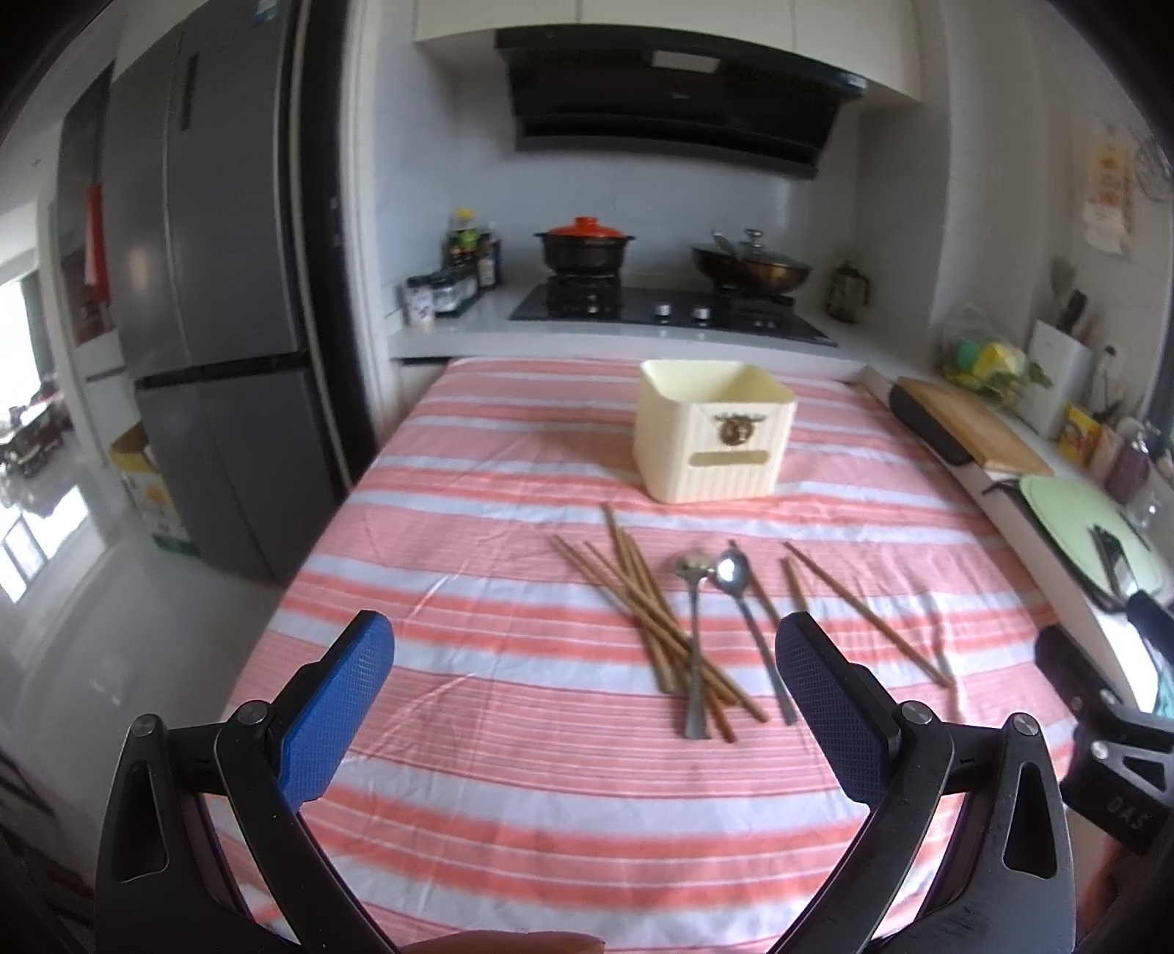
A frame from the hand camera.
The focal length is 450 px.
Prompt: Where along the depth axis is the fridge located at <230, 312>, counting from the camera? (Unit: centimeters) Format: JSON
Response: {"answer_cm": 74.9}

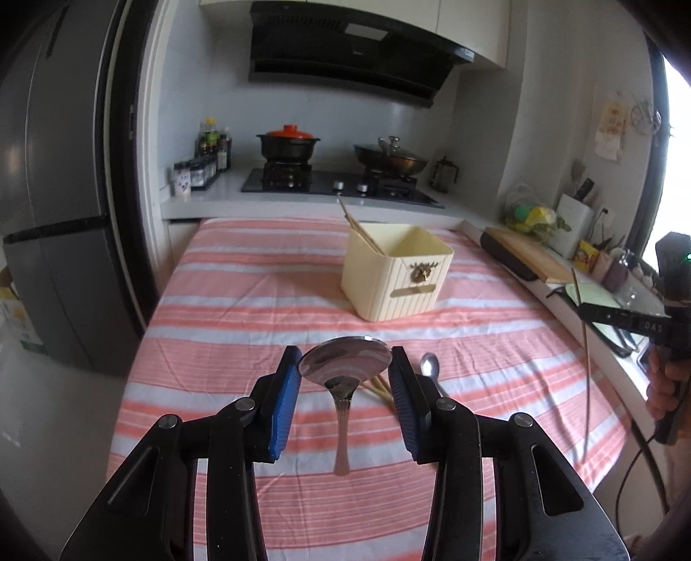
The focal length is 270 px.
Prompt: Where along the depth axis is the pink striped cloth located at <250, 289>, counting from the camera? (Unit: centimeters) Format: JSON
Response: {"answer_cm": 45.9}

